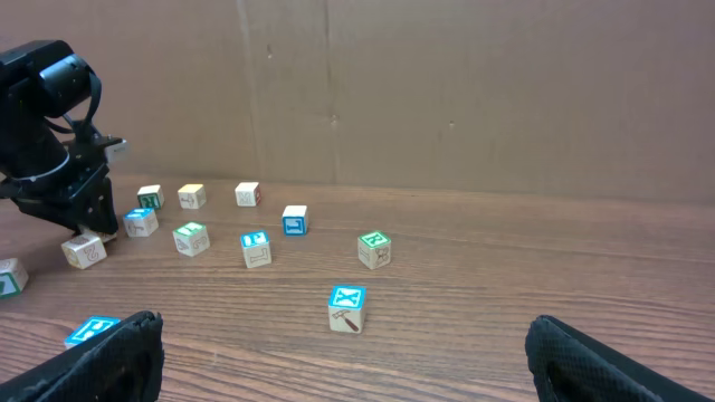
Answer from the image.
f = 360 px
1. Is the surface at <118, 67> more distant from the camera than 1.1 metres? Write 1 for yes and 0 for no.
0
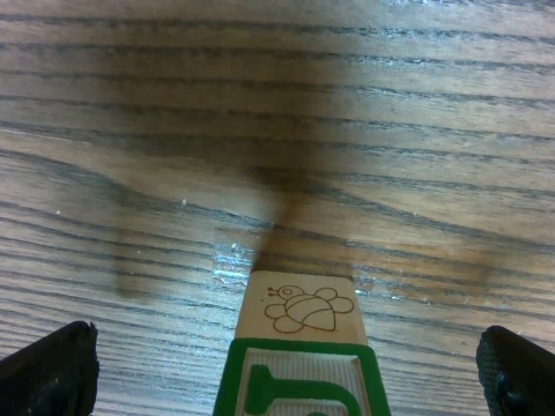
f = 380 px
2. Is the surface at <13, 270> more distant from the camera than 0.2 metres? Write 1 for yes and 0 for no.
0
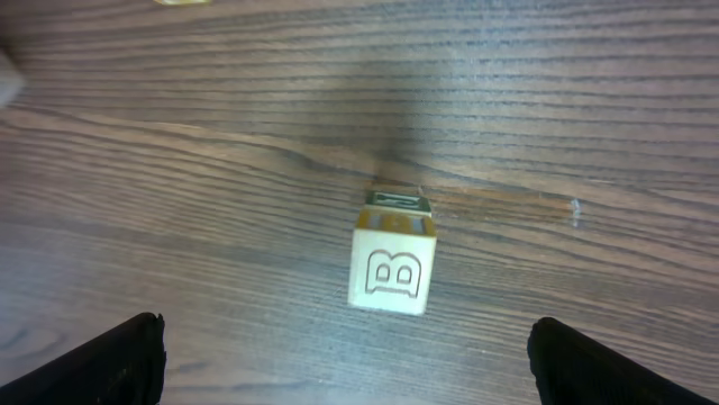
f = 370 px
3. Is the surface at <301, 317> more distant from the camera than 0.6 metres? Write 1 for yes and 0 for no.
0
